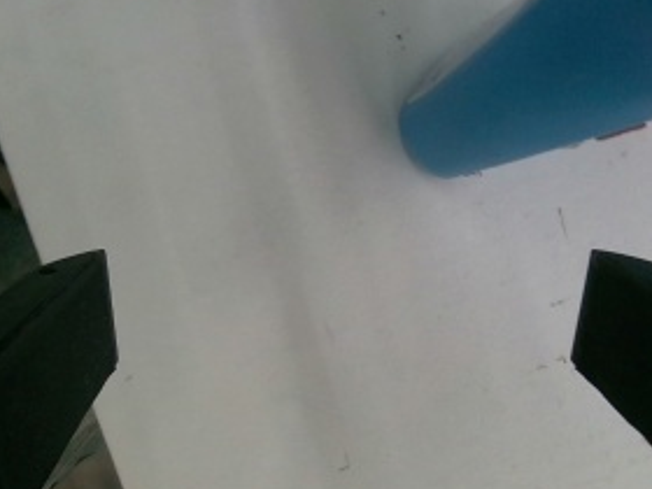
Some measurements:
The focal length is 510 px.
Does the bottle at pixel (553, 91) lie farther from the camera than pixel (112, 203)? no
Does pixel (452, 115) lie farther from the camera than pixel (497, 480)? no
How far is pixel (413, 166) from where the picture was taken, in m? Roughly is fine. 0.24 metres
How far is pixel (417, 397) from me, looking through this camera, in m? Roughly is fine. 0.25 metres
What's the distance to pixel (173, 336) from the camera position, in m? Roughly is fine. 0.23 metres
